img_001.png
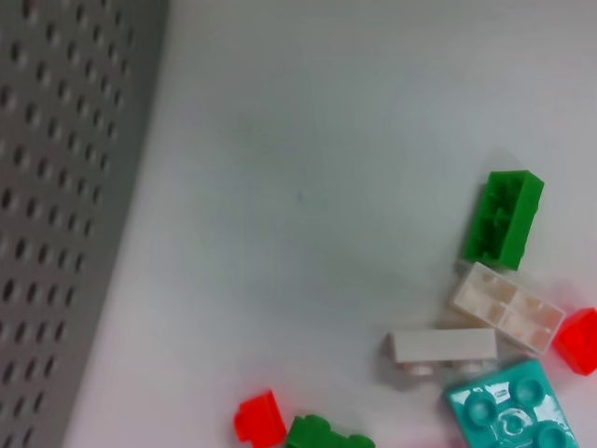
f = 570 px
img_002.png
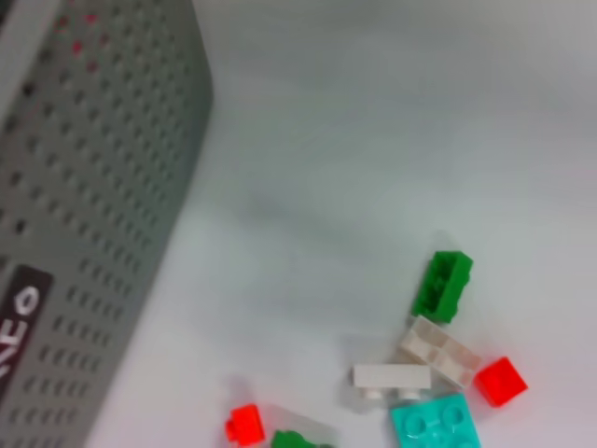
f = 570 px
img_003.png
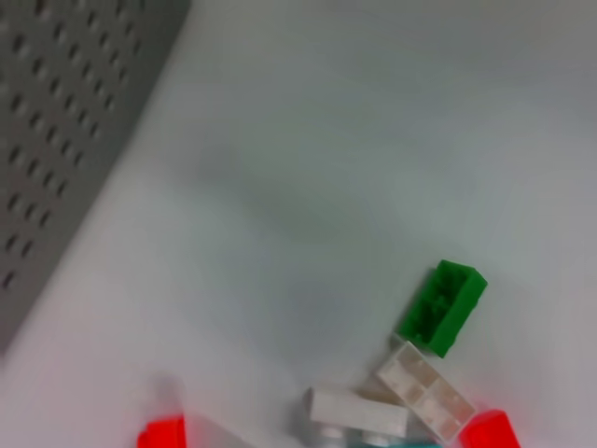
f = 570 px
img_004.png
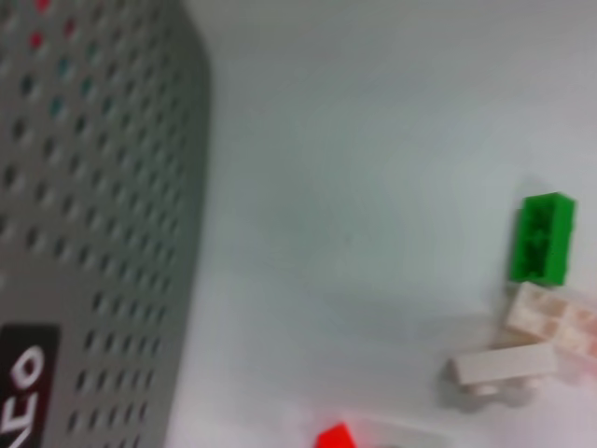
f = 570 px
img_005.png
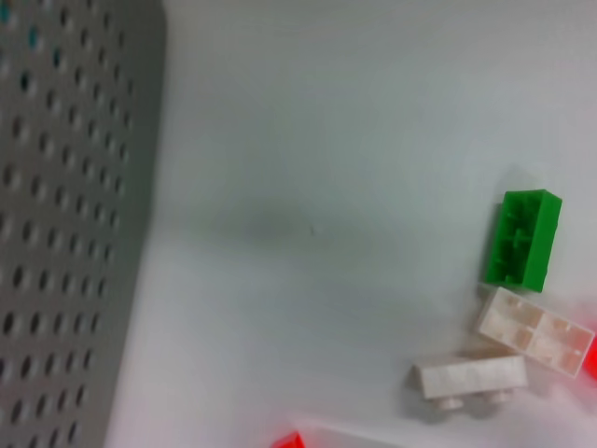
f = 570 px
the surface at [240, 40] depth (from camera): 21.2 centimeters
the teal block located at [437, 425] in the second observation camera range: 23.4 centimeters
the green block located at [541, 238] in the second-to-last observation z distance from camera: 20.0 centimeters
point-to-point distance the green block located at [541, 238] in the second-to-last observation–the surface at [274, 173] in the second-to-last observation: 10.2 centimeters
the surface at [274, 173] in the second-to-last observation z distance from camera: 23.1 centimeters
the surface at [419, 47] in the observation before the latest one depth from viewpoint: 23.3 centimeters
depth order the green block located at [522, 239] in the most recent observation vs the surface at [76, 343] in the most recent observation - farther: the green block located at [522, 239] in the most recent observation
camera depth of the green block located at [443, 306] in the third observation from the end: 19.5 centimeters
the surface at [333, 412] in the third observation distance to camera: 19.7 centimeters
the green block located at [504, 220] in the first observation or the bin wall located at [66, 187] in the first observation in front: the bin wall
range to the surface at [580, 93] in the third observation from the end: 22.0 centimeters
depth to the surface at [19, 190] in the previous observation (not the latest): 11.5 centimeters
